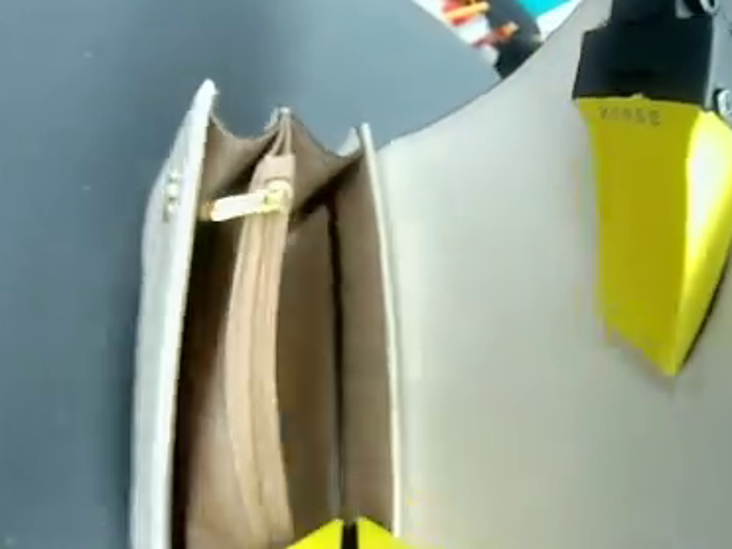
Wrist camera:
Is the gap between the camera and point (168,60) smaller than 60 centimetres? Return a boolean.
true
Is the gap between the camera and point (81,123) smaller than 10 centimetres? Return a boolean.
false
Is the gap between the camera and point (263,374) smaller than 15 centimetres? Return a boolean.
true
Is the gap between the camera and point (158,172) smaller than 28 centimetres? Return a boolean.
true
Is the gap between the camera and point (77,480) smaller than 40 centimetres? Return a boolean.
true
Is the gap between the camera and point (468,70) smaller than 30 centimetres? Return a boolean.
false
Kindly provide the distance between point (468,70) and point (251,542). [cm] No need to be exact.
62 centimetres
